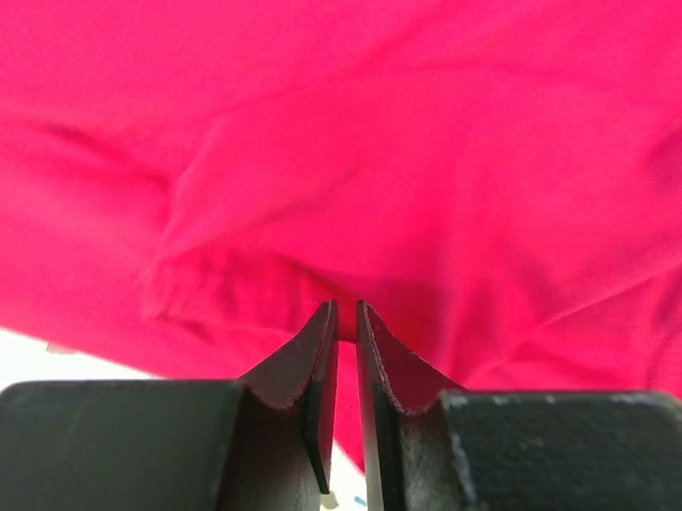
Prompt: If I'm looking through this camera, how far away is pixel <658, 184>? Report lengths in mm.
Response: 138

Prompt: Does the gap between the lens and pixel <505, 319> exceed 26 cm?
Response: no

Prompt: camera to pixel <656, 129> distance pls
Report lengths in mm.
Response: 132

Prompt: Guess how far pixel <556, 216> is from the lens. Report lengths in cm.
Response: 14.9

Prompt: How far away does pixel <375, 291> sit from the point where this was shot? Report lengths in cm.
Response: 17.1

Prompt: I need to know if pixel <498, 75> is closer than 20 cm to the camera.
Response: yes

